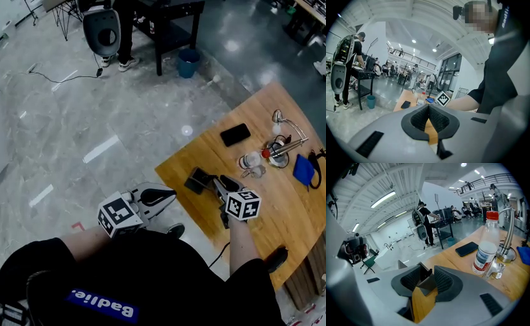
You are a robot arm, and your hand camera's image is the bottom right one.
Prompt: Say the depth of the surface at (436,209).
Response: 2.35 metres.

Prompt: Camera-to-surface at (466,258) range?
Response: 0.21 metres.

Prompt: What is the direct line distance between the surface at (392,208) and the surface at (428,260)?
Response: 4.27 metres.

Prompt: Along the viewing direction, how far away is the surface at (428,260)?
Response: 0.32 metres.

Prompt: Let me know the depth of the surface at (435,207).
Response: 2.32 metres.

